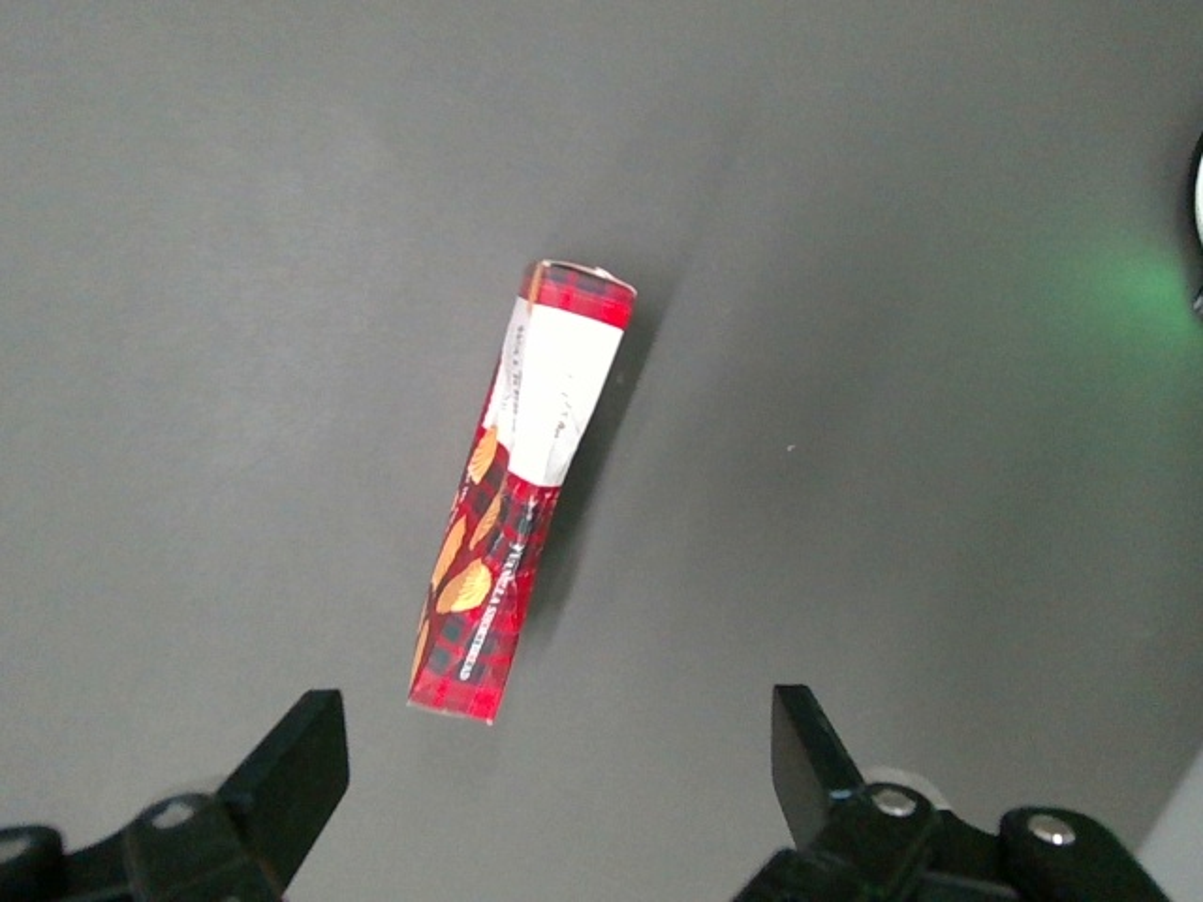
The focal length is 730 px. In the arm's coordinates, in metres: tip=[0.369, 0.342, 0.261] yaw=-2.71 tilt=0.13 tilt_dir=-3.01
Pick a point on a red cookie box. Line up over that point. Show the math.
Red cookie box: at (521, 491)
Going straight down, the gripper lands at: (531, 510)
Error right in the image: about -0.004 m
Error up in the image: about 0.007 m
Image right, in the arm's axes = (cos(yaw), sin(yaw)) = (cos(-2.71), sin(-2.71)) = (-0.908, -0.418)
Image up, in the arm's axes = (-sin(yaw), cos(yaw)) = (0.418, -0.908)
Move = error right * image right + error up * image up = -0.004 * (-0.908, -0.418) + 0.007 * (0.418, -0.908) = (0.007, -0.005) m
New position = tip + move = (0.369, 0.342) + (0.007, -0.005) = (0.376, 0.337) m
Distance to move = sqrt(0.007^2 + (-0.005)^2) = 0.009 m
Already lined up (within 0.02 m)? 0.009 < 0.02, so yes
